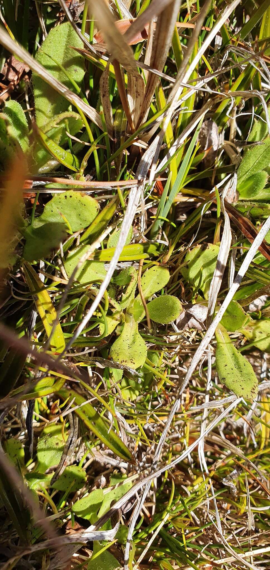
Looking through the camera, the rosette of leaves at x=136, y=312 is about 0.18 metres away.
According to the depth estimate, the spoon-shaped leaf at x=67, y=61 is 0.16 metres from the camera.
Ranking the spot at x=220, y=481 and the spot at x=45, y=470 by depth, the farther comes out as the spot at x=220, y=481.
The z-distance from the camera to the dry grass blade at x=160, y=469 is 0.19 metres.
